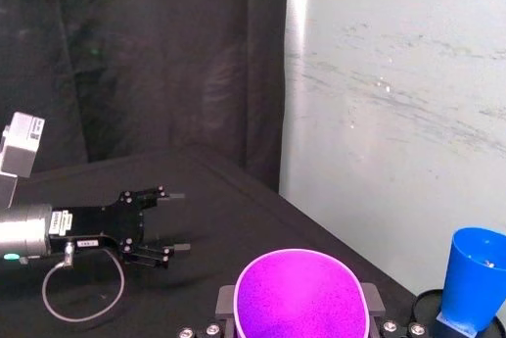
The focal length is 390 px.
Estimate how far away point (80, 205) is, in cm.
68.7
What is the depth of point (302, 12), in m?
0.993
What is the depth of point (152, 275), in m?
0.531
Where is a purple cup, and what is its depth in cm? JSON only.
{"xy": [299, 302], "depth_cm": 16.9}
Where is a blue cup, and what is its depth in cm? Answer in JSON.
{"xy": [478, 264], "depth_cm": 31.9}
